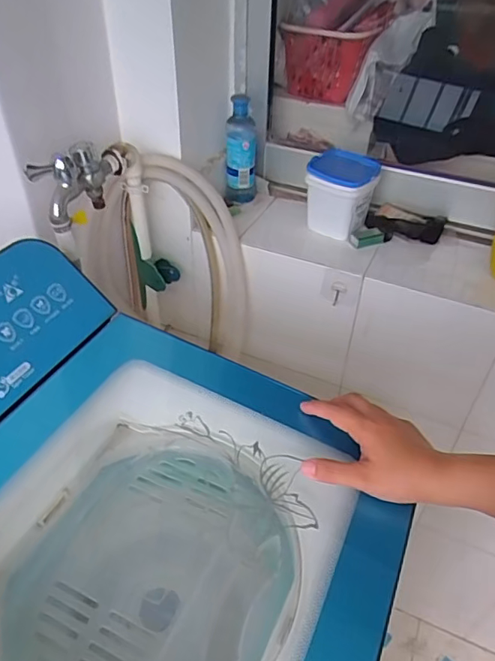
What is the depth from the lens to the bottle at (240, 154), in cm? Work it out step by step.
Edges: (240, 93), (240, 203)
Actual size across the line of sight ≈ 17.8 cm
Apparent size = 203 - 93 = 110 px
Focal length ≈ 510 px
Distance = focal length × actual size / apparent size = 510 × 17.8 / 110 = 82.5 cm
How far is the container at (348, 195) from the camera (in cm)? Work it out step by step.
Edges: (343, 150), (343, 241)
Actual size across the line of sight ≈ 14.0 cm
Apparent size = 241 - 150 = 91 px
Distance = focal length × actual size / apparent size = 510 × 14.0 / 91 = 78.5 cm
